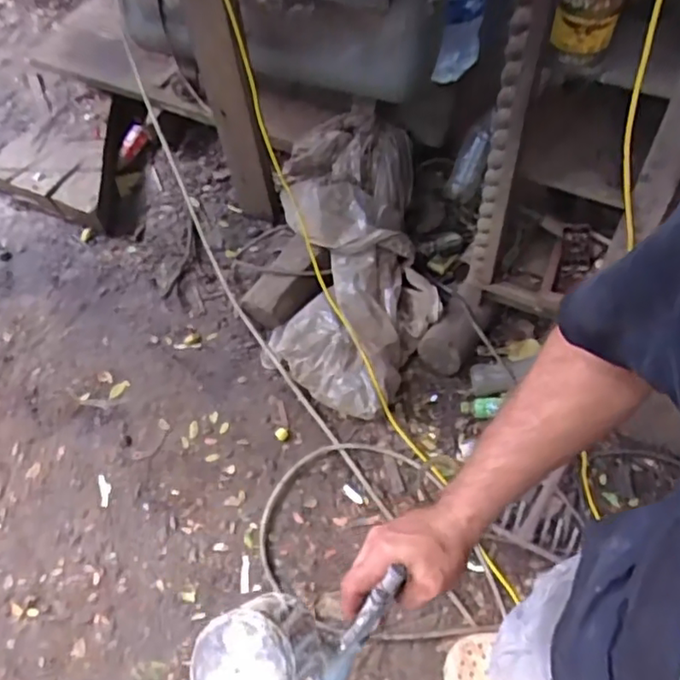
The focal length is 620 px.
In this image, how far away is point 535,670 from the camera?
72.2 cm

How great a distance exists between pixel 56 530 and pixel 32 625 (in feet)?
0.69

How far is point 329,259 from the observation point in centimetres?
169.1

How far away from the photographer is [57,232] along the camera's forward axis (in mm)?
1992

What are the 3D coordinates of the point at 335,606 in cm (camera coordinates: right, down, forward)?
(-1.0, 59.1, 136.9)

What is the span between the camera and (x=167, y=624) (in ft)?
4.55

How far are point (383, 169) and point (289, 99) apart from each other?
349 mm

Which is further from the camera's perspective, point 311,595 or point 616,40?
point 311,595

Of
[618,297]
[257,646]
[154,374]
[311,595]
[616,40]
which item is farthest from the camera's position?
[154,374]

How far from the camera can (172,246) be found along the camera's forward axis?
6.320 ft

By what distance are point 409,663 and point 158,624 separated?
1.850 feet

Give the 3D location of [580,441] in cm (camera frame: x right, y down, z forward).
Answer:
(20.4, 8.6, 52.4)

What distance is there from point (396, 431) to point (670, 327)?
48.74 inches

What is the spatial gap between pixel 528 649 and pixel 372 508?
2.497ft

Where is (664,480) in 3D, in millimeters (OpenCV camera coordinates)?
(751, 326, 1433)

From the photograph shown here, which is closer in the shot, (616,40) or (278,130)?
(616,40)

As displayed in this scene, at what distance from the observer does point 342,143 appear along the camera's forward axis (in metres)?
1.83

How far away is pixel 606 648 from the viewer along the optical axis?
546 mm

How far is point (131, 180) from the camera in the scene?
205.9 cm

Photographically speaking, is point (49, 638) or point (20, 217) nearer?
point (49, 638)

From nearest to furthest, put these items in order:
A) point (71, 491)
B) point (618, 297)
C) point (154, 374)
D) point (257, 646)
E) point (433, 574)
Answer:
point (618, 297) < point (257, 646) < point (433, 574) < point (71, 491) < point (154, 374)

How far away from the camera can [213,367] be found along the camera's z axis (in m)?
1.71

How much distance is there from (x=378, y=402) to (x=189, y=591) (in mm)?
621
